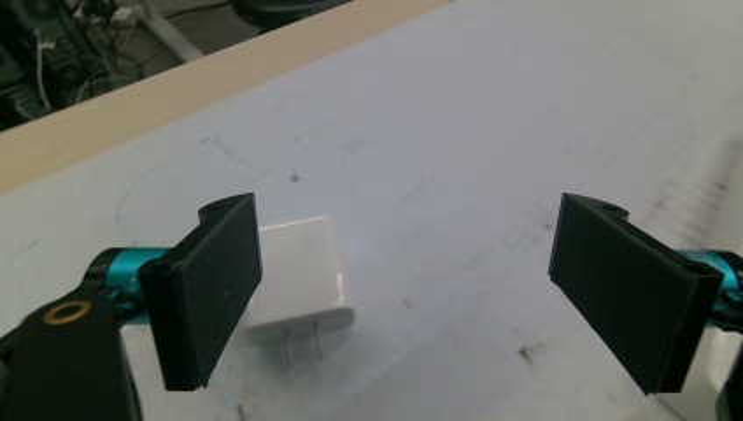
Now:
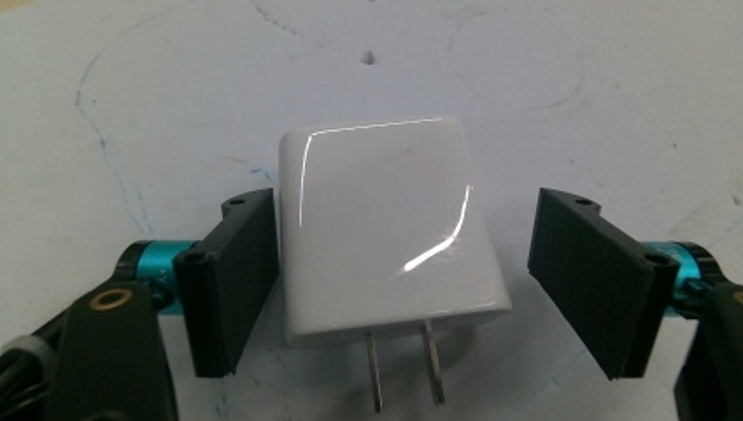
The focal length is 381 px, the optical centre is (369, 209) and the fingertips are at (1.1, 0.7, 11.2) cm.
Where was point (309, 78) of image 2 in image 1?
[258, 193]
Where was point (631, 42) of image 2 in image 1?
[453, 154]
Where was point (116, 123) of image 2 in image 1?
[142, 231]
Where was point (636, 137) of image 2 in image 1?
[451, 212]
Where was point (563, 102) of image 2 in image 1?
[409, 195]
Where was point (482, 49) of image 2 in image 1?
[363, 167]
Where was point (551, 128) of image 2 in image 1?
[401, 211]
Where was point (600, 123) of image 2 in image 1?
[430, 205]
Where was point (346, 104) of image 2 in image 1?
[280, 208]
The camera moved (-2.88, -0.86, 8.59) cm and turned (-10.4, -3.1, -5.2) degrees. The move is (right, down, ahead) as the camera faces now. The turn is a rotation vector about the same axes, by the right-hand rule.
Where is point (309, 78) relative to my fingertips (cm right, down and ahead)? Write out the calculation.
In image 1: (258, 193)
Lens distortion: small
Corrected for the turn = (258, 193) rotated by (10.4, 3.1, 5.2) degrees = (283, 114)
Parallax in y = 114 - 78 = 36 px
Pixels from centre = 114 - 209 = -95 px
Depth = (focal length · move down - pixels from centre · move ahead) / parallax = (381 · (-0.86) - (-95) · 8.59) / 36 = (-327.66 - (-816.05)) / 36 = 488.39 / 36 = 13.6 cm
Right of the camera = (x - centre x) · depth / focal length = (309 - 369) · 13.6 / 381 = -2.1 cm
Down from the camera = (y - centre y) · depth / focal length = (78 - 209) · 13.6 / 381 = -4.7 cm
Offset = (right, down, depth) - fingertips = (-2.1, -4.7, 13.6) - (1.1, 0.7, 11.2) = (-3.2, -5.4, 2.4) cm
Would the fingertips close on that exact spot? no
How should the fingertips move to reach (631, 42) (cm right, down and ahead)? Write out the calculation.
In image 1: (453, 154)
Lens distortion: small
Corrected for the turn = (453, 154) rotated by (10.4, 3.1, 5.2) degrees = (487, 89)
Parallax in x = 487 - 631 = -144 px
Pixels from centre = 487 - 369 = 118 px
Depth = (focal length · move right - pixels from centre · move ahead) / parallax = (381 · (-2.88) - 118 · 8.59) / (-144) = (-1097.28 - 1013.62) / (-144) = -2110.9 / (-144) = 14.7 cm
Right of the camera = (x - centre x) · depth / focal length = (631 - 369) · 14.7 / 381 = 10.1 cm
Down from the camera = (y - centre y) · depth / focal length = (42 - 209) · 14.7 / 381 = -6.4 cm
Offset = (right, down, depth) - fingertips = (10.1, -6.4, 14.7) - (1.1, 0.7, 11.2) = (9.0, -7.1, 3.5) cm
Would the fingertips close on that exact spot? no
